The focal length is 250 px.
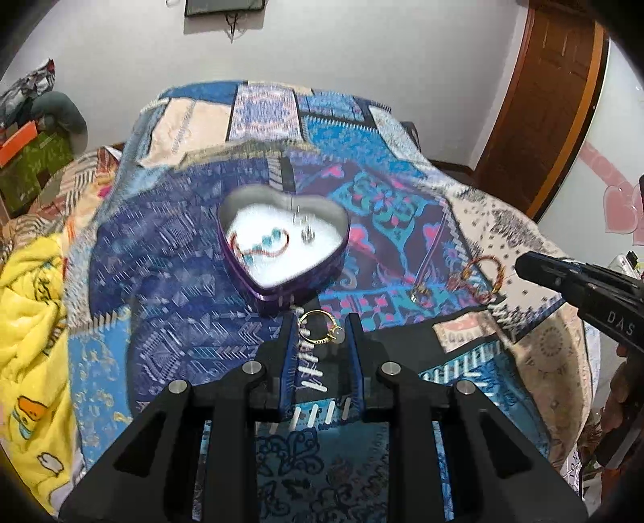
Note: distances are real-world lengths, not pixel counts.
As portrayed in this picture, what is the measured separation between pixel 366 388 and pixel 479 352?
14.9cm

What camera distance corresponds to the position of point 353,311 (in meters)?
0.174

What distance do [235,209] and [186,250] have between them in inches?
2.02

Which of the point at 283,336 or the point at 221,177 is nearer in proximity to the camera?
the point at 283,336

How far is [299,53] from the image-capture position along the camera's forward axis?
97.2cm

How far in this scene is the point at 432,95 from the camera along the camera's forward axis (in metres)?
1.311

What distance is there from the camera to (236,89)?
544mm

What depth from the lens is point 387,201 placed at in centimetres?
24.9

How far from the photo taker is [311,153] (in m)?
0.296

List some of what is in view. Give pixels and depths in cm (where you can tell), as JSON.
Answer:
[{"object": "yellow blanket", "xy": [28, 302]}, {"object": "purple heart-shaped tin", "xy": [282, 292], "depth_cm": 14.8}, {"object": "gold ring", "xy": [319, 328]}, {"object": "silver earring", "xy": [308, 233], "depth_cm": 18.3}, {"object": "wooden door", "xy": [543, 101]}]

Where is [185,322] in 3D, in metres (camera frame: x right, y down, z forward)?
(-0.089, 0.041, 0.139)

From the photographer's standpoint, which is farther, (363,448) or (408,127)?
(408,127)

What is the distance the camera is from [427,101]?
1.346 m

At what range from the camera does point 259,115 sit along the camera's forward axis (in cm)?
51.5

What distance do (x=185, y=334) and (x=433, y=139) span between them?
2.013 metres

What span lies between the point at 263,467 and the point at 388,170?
1.617 feet

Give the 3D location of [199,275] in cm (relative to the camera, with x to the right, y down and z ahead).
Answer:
(-9.1, 1.2, 16.5)

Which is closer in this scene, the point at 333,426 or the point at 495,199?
the point at 333,426
